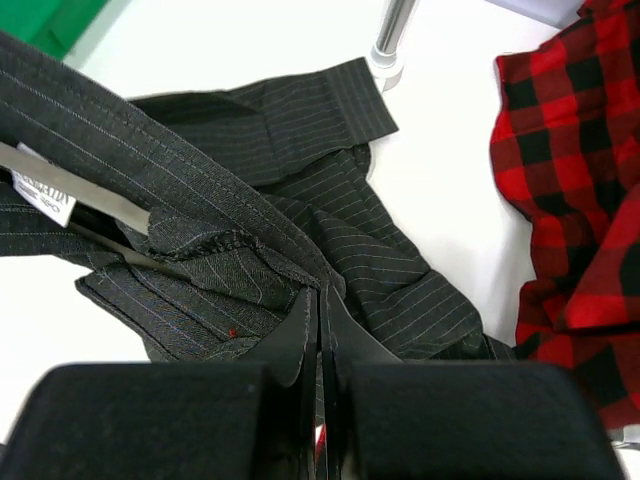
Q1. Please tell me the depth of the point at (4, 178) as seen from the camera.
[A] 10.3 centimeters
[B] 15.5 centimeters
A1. B

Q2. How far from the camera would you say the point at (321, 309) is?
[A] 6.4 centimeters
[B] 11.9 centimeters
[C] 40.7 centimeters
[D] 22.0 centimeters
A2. B

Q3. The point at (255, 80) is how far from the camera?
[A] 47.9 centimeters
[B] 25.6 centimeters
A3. A

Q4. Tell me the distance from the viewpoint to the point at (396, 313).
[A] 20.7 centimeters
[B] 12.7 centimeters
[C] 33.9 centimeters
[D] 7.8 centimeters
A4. C

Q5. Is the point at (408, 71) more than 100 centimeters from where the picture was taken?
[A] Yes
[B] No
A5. B

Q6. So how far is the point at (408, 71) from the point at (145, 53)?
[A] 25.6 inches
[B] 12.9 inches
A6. B

